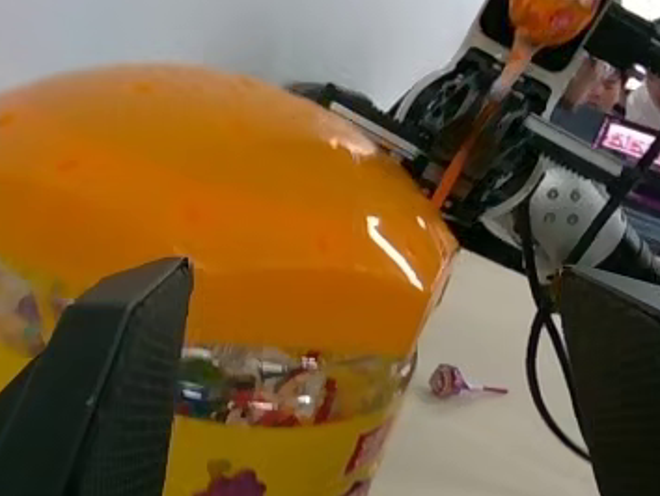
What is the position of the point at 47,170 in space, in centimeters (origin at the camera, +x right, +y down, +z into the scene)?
(-5.9, -1.6, 15.1)

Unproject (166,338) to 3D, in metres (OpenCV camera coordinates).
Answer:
(-0.020, 0.011, 0.090)

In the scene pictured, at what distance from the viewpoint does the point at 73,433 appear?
0.062 meters

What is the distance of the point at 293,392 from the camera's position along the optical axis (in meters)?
0.160

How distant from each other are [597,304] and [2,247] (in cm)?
11.9

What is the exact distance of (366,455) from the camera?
0.607 feet

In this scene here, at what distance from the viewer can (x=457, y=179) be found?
247mm

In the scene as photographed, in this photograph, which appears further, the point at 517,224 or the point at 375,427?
the point at 517,224

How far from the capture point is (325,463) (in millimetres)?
173

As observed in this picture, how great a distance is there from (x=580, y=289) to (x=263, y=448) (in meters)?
0.087

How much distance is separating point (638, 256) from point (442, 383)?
0.815 feet

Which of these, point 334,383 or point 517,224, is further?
point 517,224

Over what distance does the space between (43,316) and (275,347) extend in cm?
4.8

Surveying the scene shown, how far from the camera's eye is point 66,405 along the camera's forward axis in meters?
0.064

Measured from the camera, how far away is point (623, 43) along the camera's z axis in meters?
0.262

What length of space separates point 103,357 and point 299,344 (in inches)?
3.47

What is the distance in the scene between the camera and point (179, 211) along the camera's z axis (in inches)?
5.89

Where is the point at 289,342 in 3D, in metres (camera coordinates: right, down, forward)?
(-0.009, 0.020, 0.156)

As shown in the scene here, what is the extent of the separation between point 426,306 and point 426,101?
10.7cm

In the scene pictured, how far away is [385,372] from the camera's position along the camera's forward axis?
0.567 ft
